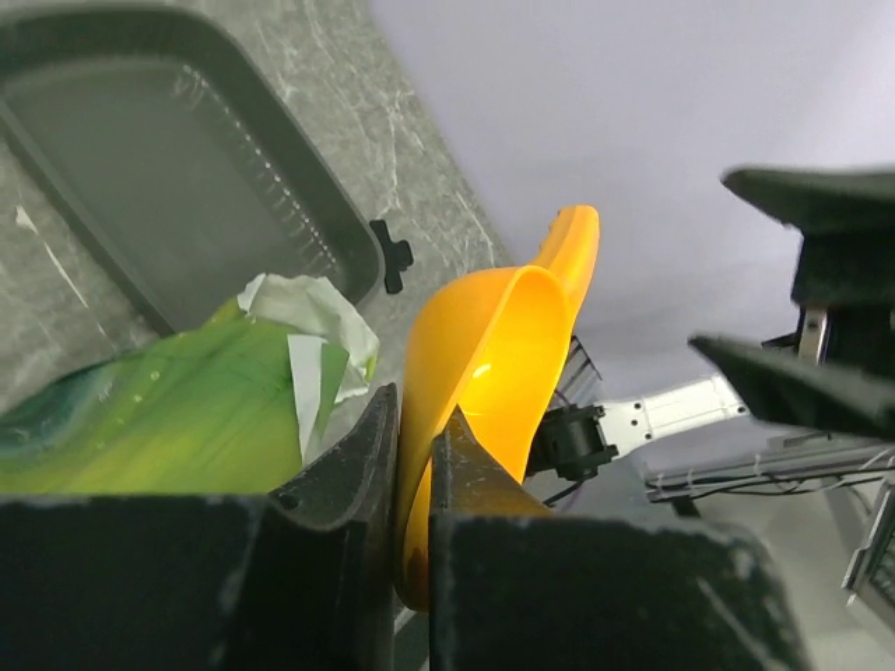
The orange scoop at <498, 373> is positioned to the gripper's right.
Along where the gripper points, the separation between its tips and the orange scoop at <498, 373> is 0.034 m.
